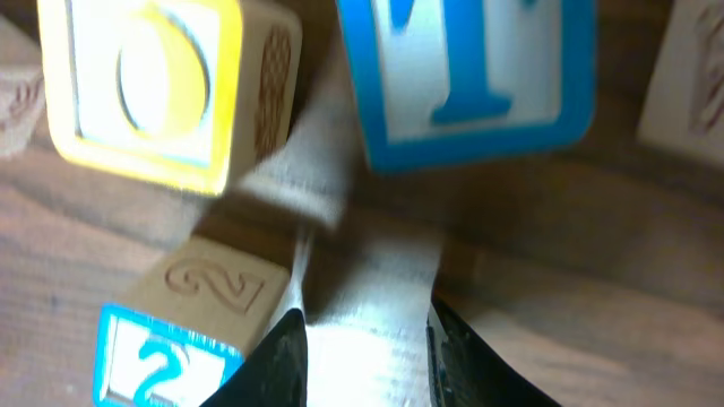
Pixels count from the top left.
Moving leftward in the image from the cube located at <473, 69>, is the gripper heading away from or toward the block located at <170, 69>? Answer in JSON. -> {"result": "toward"}
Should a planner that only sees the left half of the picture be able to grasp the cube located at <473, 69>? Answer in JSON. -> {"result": "no"}
